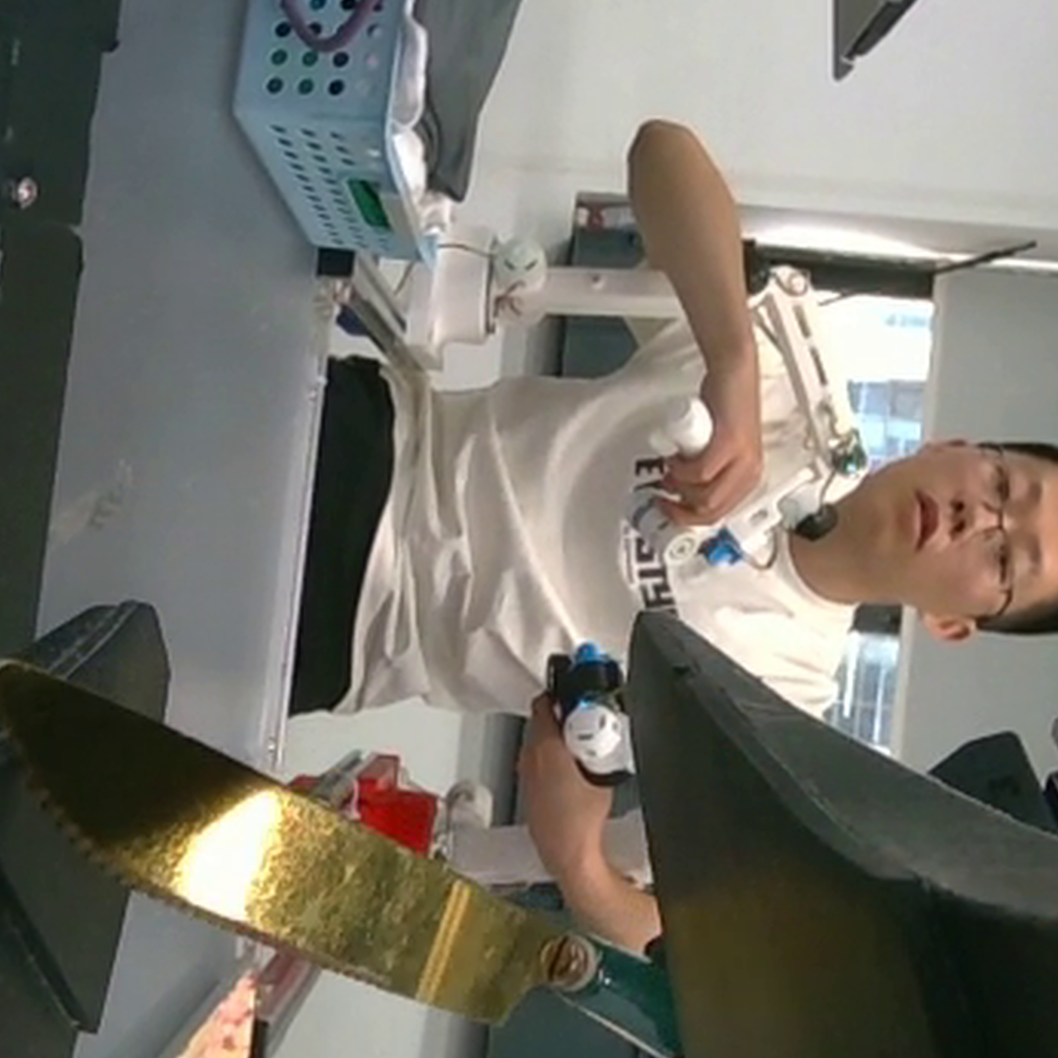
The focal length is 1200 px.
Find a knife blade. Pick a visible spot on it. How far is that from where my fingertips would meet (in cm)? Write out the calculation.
Where the fingertips would meet: at (392, 621), depth: about 15.0 cm
Knife blade: at (160, 808), depth: about 10.3 cm
Ahead = object depth - fingertip depth = 10.3 - 15.0 = -4.7 cm
Right of the fingertips: about -1.9 cm
Down from the fingertips: about 1.1 cm
Total distance = sqrt(ahead^2 + right^2 + down^2) = sqrt((-4.7)^2 + (-1.9)^2 + 1.1^2) = 5.2 cm
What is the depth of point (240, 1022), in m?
0.752
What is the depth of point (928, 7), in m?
2.253
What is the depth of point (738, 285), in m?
0.916
